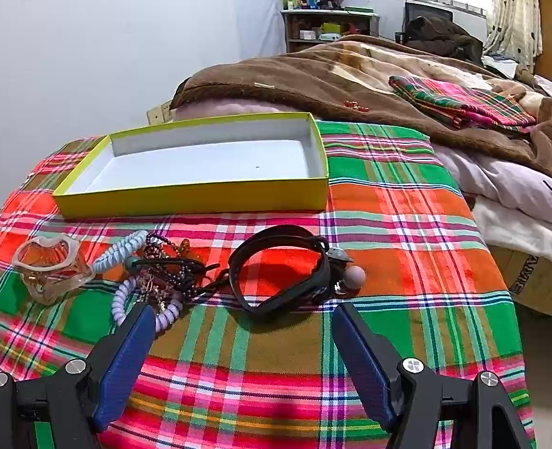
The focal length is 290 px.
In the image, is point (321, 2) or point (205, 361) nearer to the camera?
point (205, 361)

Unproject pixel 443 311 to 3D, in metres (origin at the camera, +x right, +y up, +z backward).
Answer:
(0.113, -0.056, -0.165)

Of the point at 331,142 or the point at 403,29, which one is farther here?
the point at 403,29

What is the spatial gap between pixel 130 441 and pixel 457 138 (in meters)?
0.58

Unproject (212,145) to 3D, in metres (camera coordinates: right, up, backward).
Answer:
(-0.078, 0.100, -0.351)

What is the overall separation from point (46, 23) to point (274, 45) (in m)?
1.67

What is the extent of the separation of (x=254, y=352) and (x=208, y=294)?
52 mm

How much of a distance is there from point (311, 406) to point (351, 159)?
25.3 cm

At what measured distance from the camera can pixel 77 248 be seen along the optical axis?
6.96 inches

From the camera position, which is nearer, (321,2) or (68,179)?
(68,179)

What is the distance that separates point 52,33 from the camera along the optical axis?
595 mm

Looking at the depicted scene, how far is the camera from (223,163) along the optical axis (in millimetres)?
313

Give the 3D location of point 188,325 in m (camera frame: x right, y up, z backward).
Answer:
(-0.054, -0.064, -0.168)

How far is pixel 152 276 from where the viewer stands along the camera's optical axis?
0.582 feet

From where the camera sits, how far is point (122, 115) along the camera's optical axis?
39.84 inches

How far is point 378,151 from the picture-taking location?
32.8 cm

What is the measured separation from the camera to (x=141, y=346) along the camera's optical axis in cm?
9.0

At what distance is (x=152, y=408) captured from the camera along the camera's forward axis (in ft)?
0.41

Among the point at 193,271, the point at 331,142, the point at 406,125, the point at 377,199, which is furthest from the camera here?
the point at 406,125

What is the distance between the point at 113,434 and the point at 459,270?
25.3cm

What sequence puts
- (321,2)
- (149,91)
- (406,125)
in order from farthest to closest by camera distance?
(321,2) > (149,91) > (406,125)

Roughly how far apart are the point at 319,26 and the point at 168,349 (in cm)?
251.7

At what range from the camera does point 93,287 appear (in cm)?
18.9
